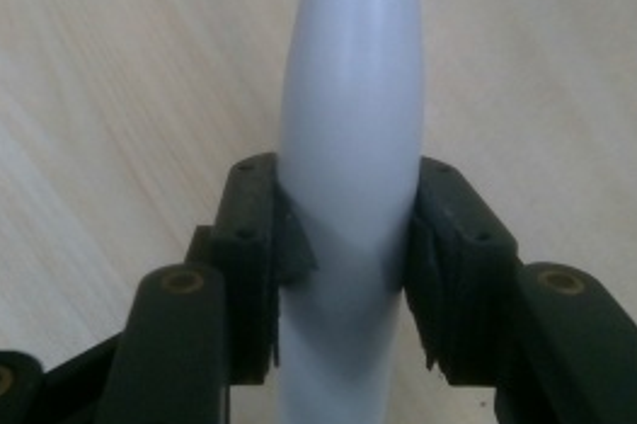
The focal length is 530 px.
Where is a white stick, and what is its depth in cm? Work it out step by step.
Position in the image: (352, 81)
Endpoints: (279, 155), (417, 163)
Size in the image = sqrt((417 - 279)^2 + (163 - 155)^2) = 138 px
Actual size ≈ 2.3 cm
Depth = focal length * actual size / size in the image = 530 * 2.3 / 138 = 8.8 cm
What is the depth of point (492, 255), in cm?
7.4
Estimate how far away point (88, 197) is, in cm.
15.1
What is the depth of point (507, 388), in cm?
7.2
